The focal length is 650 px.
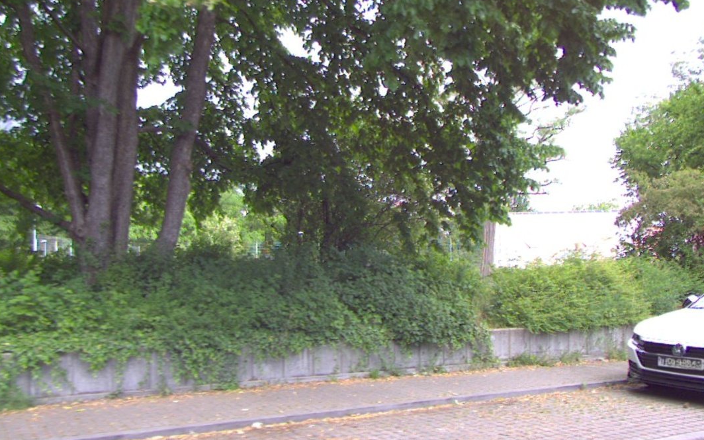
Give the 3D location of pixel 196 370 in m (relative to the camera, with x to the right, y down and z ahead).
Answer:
(-1.75, 1.62, 7.10)

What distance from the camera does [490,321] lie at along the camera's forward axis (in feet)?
31.8

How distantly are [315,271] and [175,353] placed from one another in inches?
107

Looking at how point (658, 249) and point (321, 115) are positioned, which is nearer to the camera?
point (321, 115)

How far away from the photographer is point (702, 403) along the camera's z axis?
23.4 ft

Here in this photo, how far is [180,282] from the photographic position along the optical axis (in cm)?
822

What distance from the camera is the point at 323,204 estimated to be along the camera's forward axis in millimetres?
13898

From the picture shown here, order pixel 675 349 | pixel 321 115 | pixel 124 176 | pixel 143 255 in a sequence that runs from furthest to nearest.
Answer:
pixel 321 115 > pixel 124 176 > pixel 143 255 > pixel 675 349

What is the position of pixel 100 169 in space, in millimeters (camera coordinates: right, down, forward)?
(-3595, -694, 9084)

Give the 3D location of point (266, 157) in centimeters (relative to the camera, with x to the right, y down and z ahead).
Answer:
(-170, -118, 1286)

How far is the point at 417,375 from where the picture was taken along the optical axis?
8100 millimetres

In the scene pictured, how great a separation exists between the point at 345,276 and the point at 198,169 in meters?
3.69

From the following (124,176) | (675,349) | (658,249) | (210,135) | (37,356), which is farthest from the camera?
(658,249)

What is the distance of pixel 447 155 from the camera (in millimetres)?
11095

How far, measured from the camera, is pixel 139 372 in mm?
6717

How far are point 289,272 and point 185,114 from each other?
292 cm

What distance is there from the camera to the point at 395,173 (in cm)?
1225

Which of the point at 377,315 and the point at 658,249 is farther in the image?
the point at 658,249

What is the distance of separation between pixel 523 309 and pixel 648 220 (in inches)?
257

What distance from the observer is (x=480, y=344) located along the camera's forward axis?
9330 millimetres

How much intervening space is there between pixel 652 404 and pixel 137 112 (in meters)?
9.25

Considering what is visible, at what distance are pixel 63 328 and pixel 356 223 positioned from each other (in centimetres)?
723

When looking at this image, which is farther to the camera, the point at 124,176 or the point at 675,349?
the point at 124,176
